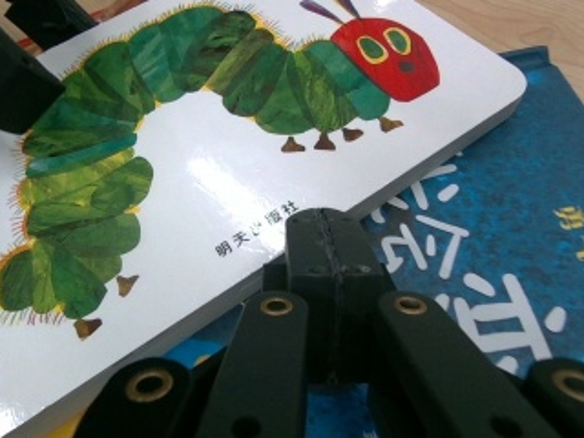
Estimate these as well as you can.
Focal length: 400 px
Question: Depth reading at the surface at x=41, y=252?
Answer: Around 112 mm.

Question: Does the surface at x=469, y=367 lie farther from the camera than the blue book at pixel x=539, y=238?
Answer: No.

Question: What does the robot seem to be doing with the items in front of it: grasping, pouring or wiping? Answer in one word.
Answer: Grasping

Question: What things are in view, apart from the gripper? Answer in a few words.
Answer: White caterpillar book, blue book, wooden table

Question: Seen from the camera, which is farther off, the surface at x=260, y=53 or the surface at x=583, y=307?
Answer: The surface at x=260, y=53.

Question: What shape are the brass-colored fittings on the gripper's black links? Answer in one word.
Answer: Round

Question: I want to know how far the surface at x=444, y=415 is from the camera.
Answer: Around 47 mm.

